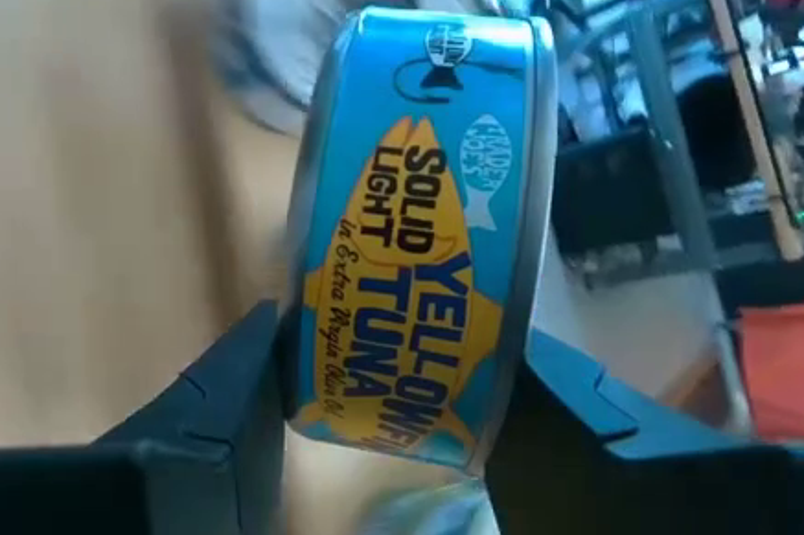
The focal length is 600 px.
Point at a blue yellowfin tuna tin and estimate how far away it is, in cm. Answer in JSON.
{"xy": [424, 170], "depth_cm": 7.8}
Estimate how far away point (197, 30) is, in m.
0.283
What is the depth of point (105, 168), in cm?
27.6
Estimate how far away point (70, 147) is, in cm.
26.6
